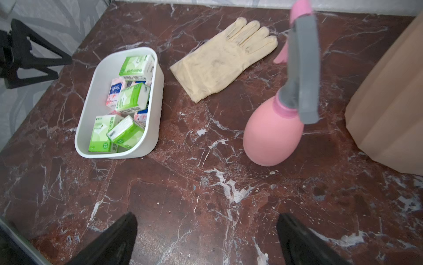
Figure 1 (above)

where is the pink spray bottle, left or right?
right
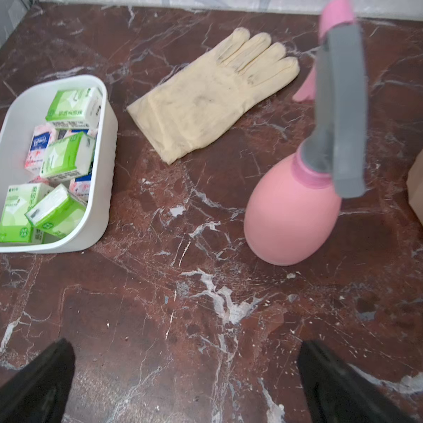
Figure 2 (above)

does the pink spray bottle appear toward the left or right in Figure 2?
right
